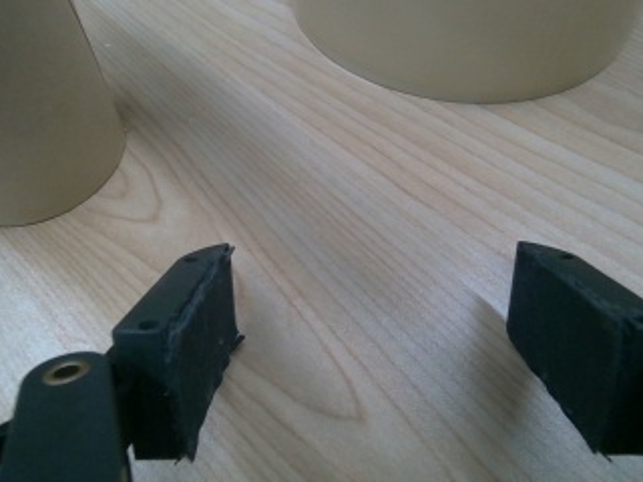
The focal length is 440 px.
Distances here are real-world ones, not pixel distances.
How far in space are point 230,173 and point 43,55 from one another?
0.05 meters

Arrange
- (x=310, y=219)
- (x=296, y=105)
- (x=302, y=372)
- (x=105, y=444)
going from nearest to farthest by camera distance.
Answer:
(x=105, y=444), (x=302, y=372), (x=310, y=219), (x=296, y=105)

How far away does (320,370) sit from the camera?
101mm

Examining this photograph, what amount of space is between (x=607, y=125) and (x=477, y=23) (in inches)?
2.23

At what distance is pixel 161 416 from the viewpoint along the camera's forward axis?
0.210 ft

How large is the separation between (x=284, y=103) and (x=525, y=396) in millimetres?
111

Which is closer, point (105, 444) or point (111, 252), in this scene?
point (105, 444)

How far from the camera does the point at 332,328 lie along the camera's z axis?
0.11m

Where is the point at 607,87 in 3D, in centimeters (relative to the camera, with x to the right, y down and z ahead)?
(9.9, -5.3, 14.6)

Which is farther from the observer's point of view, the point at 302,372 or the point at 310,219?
the point at 310,219

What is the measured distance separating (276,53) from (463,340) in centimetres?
11.9

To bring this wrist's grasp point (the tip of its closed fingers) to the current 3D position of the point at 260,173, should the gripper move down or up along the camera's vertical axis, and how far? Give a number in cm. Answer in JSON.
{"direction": "up", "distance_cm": 2.9}

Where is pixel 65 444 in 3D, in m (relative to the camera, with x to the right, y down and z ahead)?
(-0.029, 0.023, 0.049)

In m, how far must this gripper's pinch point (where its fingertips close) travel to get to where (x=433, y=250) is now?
0.02

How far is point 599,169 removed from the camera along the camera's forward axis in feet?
0.42

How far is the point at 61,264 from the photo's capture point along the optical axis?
117mm

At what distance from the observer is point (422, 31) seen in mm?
127

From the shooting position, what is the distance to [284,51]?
16.0cm

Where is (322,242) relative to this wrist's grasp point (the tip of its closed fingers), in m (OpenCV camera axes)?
(-0.012, -0.008, 0.007)

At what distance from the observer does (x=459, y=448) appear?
92mm

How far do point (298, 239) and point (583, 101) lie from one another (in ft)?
0.35

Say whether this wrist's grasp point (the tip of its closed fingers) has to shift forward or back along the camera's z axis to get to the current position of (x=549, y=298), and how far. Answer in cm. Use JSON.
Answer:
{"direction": "back", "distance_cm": 3.4}

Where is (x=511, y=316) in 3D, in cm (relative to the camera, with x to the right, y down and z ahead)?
(4.4, 1.7, 9.9)

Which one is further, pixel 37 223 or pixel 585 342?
pixel 37 223

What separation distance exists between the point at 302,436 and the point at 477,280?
0.06 meters

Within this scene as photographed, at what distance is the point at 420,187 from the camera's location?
127 mm

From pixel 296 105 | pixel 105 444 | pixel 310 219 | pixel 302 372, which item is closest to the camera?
pixel 105 444
